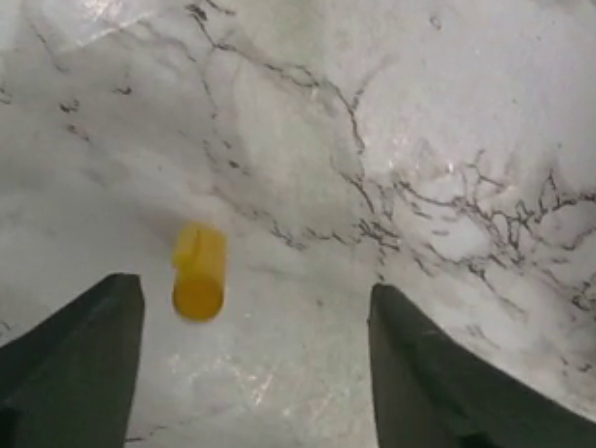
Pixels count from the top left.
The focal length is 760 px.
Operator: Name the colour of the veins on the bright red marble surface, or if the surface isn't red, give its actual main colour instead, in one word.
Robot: White
Operator: Grasp planning: width of the small yellow cap at (199, 271) in cm? Number only.
Robot: 1.2
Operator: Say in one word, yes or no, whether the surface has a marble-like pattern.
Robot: Yes
Operator: Could you estimate how far the small yellow cap at (199, 271) is from the camera in cm? Number only.
Robot: 17.7
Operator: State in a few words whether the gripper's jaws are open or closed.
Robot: Open
